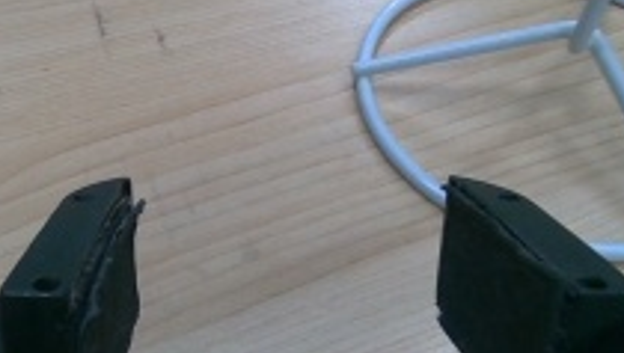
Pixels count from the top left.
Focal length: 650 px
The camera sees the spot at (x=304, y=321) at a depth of 17.7 centimeters.
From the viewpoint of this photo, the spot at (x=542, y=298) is 7.9 centimeters away.
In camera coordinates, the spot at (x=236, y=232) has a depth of 19.3 centimeters.
